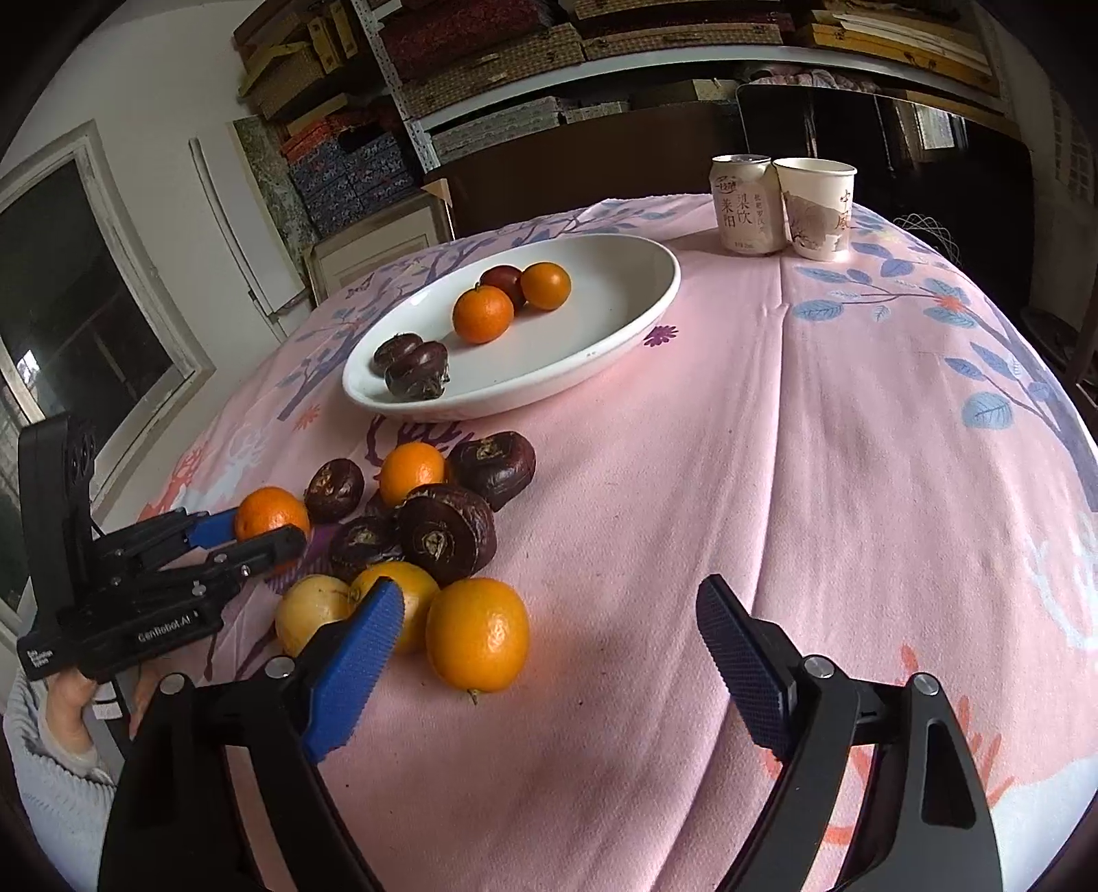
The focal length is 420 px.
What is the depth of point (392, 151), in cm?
103.9
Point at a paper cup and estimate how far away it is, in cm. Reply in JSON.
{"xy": [817, 190], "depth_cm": 22.5}
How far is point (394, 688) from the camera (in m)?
0.14
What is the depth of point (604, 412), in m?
0.22
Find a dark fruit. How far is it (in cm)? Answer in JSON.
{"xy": [493, 466], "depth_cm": 18.7}
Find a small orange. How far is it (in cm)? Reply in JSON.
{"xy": [482, 311], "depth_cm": 27.8}
